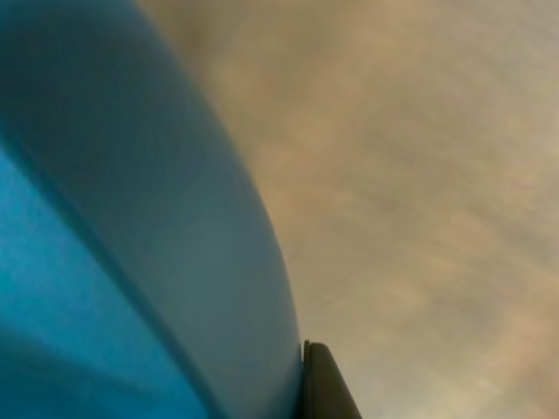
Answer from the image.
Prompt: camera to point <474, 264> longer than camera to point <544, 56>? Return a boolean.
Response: True

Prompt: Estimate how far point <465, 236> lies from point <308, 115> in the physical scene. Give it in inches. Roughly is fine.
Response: 4 in.

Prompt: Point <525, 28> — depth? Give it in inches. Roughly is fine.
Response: 8 in.

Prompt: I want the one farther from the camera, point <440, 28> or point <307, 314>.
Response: Point <307, 314>.

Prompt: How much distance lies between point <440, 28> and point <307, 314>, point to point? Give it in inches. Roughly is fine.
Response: 7 in.

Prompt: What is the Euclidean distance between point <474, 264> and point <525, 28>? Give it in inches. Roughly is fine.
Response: 4 in.

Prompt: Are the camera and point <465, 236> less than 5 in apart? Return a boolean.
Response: False

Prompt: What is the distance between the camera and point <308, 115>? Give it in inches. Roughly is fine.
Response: 10 in.

